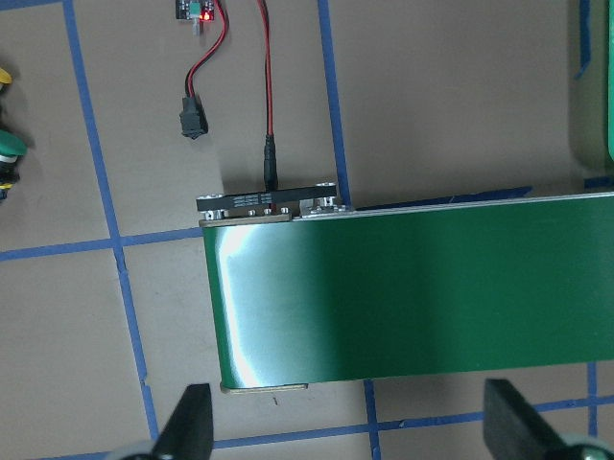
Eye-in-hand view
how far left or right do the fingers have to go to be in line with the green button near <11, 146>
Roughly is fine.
Best guess: 0.29m to the left.

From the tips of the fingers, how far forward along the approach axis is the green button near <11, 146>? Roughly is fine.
About 0.27m, forward only.

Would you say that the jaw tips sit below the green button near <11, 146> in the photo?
Yes.

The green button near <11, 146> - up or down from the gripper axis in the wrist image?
Nudge it up.

